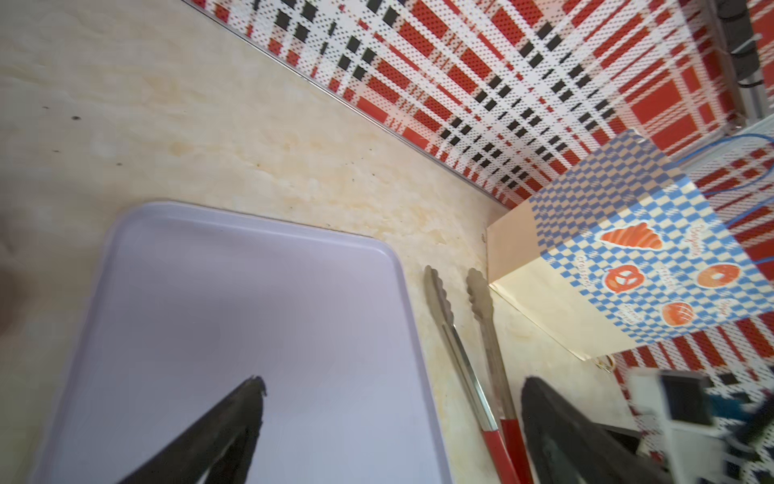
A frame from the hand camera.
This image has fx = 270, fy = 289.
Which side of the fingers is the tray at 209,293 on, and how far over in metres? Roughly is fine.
0.14 m left.

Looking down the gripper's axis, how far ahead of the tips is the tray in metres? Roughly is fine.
Approx. 0.12 m.

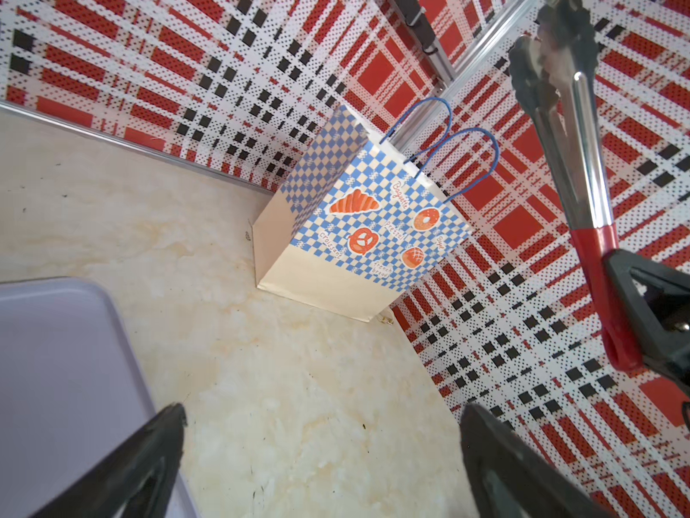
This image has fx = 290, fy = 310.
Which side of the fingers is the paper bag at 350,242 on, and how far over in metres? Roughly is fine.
0.05 m right.

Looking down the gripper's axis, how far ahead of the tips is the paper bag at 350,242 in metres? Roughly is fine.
Approx. 0.36 m.

